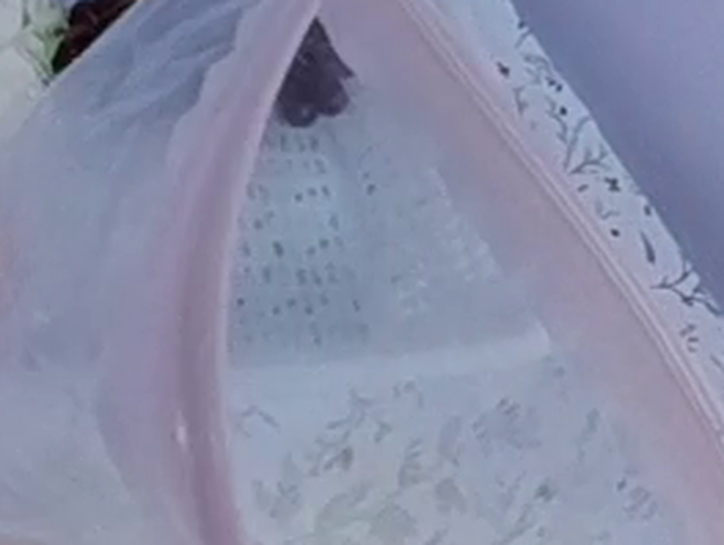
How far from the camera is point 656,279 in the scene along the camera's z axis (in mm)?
645

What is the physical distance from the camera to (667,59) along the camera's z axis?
67.9cm

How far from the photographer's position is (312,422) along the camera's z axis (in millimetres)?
437

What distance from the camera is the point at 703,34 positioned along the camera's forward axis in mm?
651

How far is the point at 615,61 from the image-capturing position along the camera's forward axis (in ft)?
2.333
